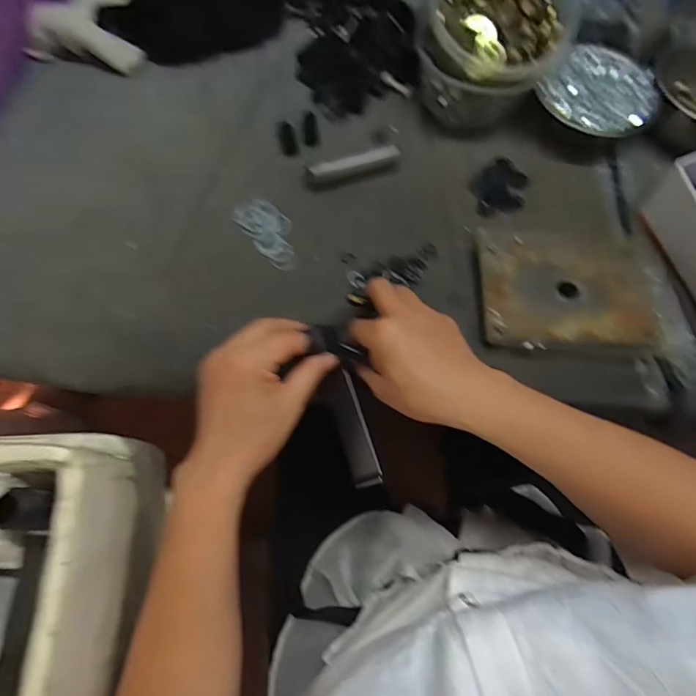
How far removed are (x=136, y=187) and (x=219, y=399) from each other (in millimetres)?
274

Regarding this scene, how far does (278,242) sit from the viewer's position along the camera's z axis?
0.420 meters

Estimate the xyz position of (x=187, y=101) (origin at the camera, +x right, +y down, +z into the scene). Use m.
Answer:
(-0.174, -0.268, 0.477)

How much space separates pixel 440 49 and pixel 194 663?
1.768ft

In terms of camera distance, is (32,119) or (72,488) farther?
(32,119)

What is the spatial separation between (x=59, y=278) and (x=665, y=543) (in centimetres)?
49.5

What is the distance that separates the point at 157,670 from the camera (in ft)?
0.877

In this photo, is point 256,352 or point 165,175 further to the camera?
point 165,175

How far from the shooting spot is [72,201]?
0.414m

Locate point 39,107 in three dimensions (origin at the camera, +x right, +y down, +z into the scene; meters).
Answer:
(-0.317, -0.247, 0.449)

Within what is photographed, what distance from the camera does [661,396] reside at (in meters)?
0.369

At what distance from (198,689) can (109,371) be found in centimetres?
24.2

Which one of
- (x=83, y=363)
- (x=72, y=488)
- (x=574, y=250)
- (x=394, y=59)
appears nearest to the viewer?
(x=72, y=488)

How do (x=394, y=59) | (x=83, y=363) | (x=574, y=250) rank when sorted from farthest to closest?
(x=394, y=59), (x=574, y=250), (x=83, y=363)

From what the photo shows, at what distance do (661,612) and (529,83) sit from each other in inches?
17.44

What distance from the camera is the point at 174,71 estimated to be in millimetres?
492

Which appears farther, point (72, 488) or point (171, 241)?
point (171, 241)

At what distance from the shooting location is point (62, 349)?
0.370m

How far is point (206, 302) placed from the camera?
15.63 inches

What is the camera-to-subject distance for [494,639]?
22.4 cm

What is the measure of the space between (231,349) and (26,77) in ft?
1.389

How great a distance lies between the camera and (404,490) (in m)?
0.866

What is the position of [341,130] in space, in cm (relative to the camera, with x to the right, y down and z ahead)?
(-0.7, -23.5, 47.3)
